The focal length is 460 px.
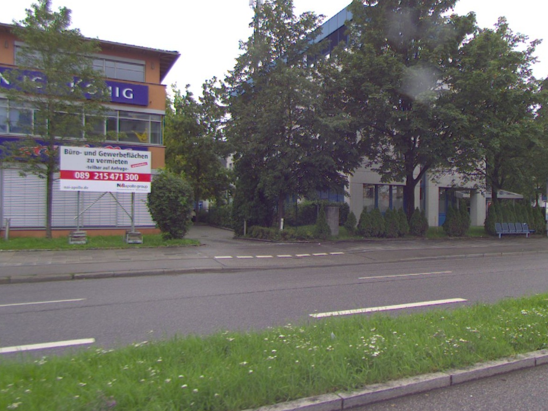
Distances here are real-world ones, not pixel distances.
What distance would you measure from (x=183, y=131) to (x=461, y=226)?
24.7m

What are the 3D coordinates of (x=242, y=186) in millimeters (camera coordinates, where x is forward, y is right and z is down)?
(24283, -1571, -944)

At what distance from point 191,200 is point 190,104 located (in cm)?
2023

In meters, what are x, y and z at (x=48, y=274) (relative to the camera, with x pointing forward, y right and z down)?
(11.76, -5.33, 1.58)

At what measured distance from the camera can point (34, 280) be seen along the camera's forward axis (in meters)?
10.9

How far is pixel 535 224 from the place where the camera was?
2558 centimetres

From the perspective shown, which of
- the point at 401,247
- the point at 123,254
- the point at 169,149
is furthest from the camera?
the point at 169,149

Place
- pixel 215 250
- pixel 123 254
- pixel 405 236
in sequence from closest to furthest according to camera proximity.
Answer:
pixel 123 254 → pixel 215 250 → pixel 405 236

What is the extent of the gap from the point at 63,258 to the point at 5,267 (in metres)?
1.73

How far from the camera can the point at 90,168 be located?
17.5 m

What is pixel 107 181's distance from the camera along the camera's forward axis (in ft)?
58.2

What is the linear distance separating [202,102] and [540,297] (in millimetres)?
35200

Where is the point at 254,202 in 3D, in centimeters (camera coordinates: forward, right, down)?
(2579, -100, -16)

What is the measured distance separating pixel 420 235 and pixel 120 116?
16.5 metres

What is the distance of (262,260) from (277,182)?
7.18 m

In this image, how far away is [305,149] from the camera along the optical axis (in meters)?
21.6

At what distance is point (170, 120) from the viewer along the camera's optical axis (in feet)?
124

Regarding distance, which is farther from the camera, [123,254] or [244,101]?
[244,101]

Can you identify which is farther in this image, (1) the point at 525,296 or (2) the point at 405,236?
(2) the point at 405,236

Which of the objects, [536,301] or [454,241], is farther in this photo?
[454,241]

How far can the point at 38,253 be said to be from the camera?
14.5 m

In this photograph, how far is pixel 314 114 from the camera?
18878mm

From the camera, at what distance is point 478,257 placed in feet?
49.8
